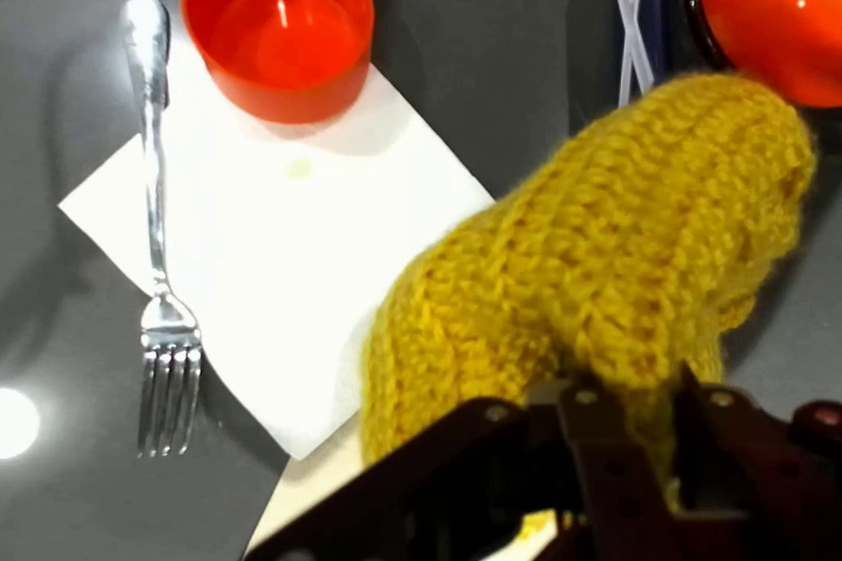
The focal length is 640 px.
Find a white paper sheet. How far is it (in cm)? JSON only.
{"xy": [359, 221], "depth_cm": 30.2}
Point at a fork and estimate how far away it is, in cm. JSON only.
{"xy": [168, 323], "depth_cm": 30.0}
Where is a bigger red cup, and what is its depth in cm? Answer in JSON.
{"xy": [289, 95], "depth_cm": 26.3}
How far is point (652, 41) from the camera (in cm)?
23.9
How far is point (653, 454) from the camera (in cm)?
13.8
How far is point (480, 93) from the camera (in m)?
0.30
